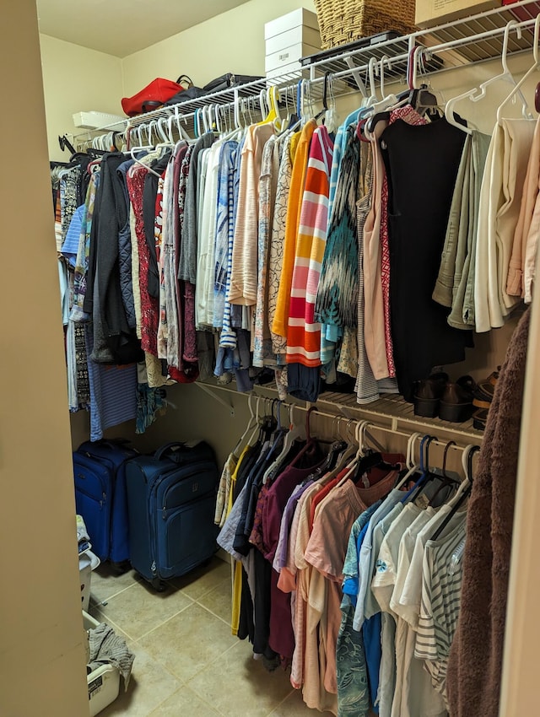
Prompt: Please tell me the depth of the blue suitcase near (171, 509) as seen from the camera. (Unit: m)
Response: 2.63 meters

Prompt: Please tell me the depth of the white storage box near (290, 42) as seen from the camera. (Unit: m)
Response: 2.06 meters

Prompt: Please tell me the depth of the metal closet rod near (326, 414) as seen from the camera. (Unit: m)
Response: 2.25 meters

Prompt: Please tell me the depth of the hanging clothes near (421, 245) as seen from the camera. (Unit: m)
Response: 1.70 meters

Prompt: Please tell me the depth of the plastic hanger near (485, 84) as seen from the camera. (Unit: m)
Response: 1.69 meters

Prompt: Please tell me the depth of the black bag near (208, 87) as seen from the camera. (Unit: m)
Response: 2.30 meters

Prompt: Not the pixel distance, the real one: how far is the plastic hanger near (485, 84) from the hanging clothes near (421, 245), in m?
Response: 0.43 meters

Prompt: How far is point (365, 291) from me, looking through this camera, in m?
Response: 1.70 meters

